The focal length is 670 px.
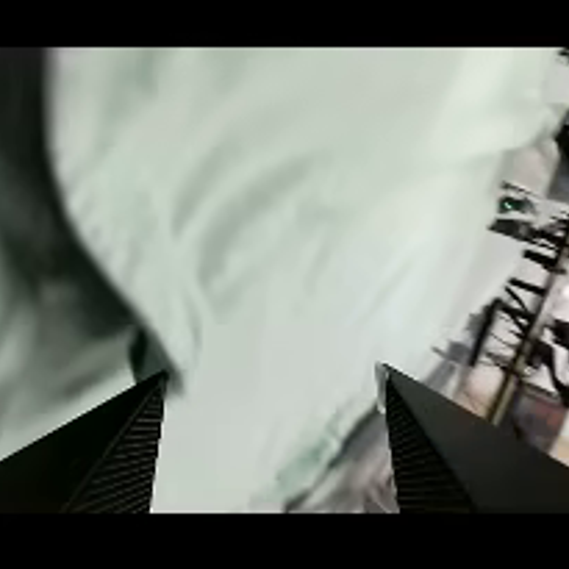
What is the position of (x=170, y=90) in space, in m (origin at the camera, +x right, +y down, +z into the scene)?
(-0.033, -0.056, 0.191)

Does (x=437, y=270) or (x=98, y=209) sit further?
(x=437, y=270)

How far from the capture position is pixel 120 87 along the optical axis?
174 millimetres

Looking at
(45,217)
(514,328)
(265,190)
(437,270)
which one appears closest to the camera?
(45,217)

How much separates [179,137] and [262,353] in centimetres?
14.7

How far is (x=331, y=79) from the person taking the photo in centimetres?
27.8

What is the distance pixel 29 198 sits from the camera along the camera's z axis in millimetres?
161

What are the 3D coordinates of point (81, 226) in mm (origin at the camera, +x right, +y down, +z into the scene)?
(-55, -16, 179)

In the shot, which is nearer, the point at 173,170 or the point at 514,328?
the point at 173,170

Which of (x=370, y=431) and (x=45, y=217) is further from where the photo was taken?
(x=370, y=431)

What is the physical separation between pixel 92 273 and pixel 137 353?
4.3 centimetres

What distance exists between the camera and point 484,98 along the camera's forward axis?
53.7 centimetres

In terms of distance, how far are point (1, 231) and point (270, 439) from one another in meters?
0.259

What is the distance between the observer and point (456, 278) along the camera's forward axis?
756 millimetres

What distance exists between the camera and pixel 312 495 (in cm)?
54.3

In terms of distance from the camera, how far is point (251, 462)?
372 mm

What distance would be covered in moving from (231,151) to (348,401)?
0.331 meters

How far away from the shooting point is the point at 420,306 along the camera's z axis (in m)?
0.639

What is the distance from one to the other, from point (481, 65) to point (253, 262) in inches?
11.88

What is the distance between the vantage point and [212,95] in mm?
210

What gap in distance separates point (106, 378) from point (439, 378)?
0.759 meters

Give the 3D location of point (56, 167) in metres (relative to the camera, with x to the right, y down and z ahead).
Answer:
(-0.057, -0.029, 0.165)

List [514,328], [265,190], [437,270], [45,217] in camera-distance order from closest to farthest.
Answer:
[45,217], [265,190], [437,270], [514,328]
